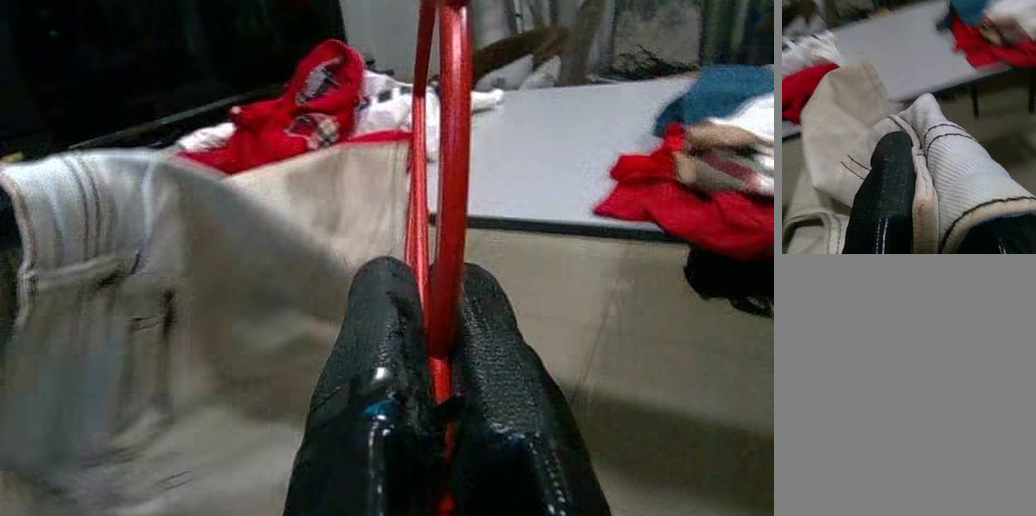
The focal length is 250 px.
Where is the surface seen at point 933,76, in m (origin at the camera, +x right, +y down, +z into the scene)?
(0.046, -0.095, 0.471)

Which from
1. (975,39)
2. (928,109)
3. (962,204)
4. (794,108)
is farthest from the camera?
(975,39)

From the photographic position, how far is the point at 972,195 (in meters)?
0.056

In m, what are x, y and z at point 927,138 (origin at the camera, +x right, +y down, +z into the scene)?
(0.006, 0.004, 0.085)

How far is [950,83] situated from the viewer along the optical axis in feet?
1.439

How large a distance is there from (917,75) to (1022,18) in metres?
0.241

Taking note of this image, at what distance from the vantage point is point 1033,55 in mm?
460

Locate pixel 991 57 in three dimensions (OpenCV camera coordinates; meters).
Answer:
(0.157, -0.132, 0.483)

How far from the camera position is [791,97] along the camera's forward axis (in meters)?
0.444

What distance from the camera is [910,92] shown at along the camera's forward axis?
436mm

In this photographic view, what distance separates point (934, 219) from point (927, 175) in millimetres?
13

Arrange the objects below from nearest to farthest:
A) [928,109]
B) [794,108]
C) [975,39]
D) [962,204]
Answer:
[962,204], [928,109], [794,108], [975,39]

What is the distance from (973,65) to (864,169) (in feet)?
1.369

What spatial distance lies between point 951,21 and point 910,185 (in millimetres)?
682

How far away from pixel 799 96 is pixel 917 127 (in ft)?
1.308

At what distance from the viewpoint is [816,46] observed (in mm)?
581

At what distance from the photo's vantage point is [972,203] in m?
0.055

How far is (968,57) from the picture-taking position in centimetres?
50.9

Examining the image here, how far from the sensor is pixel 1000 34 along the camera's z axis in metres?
0.509

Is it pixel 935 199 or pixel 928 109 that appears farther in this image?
pixel 928 109

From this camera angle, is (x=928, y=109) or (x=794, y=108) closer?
(x=928, y=109)

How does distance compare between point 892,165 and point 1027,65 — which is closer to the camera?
point 892,165

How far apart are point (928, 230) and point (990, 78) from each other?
16.94 inches
